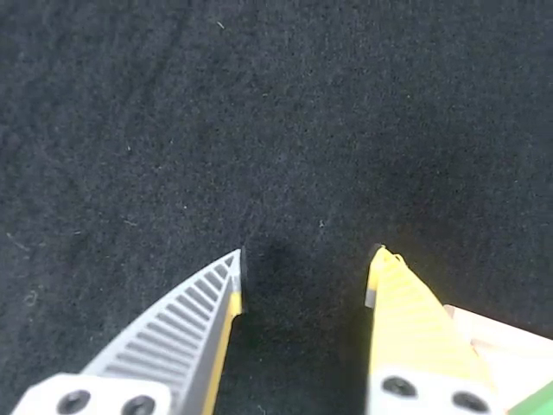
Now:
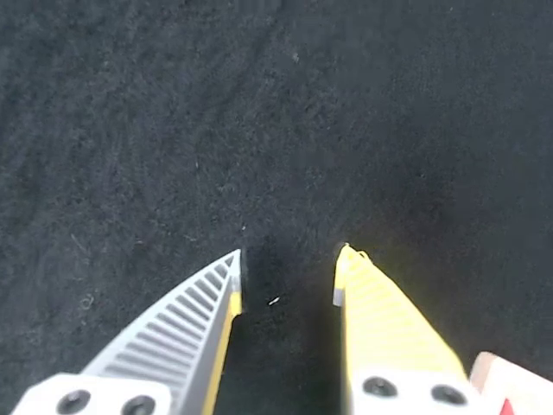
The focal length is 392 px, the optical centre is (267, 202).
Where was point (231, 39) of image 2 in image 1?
[151, 13]
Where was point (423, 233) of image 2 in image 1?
[374, 192]
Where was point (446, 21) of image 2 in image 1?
out of view
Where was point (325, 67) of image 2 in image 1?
[255, 32]
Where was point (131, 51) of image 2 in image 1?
[47, 38]
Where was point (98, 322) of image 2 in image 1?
[45, 318]
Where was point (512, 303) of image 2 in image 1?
[473, 253]
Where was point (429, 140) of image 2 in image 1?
[373, 97]
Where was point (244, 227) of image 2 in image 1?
[186, 207]
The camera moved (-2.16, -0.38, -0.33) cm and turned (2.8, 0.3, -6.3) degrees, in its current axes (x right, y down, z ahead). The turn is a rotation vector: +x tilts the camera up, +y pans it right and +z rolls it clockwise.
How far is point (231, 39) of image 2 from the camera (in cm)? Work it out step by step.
In image 1: (151, 13)
Lens distortion: small
With the camera's turn undone = (151, 13) rotated by (-2.8, -0.3, 6.3) degrees = (171, 24)
Parallax in x = 171 - 231 = -60 px
Pixels from centre = 171 - 267 = -96 px
Depth = (focal length * move right - pixels from centre * move ahead) / parallax = (392 * (-2.16) - (-96) * (-0.33)) / (-60) = (-846.72 - 31.68) / (-60) = -878.4 / (-60) = 14.6 cm
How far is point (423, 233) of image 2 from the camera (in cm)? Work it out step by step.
In image 1: (374, 192)
Lens distortion: small
With the camera's turn undone = (374, 192) rotated by (-2.8, -0.3, 6.3) degrees = (371, 223)
Parallax in x = 371 - 423 = -52 px
Pixels from centre = 371 - 267 = 104 px
Depth = (focal length * move right - pixels from centre * move ahead) / parallax = (392 * (-2.16) - 104 * (-0.33)) / (-52) = (-846.72 - (-34.32)) / (-52) = -812.4 / (-52) = 15.6 cm
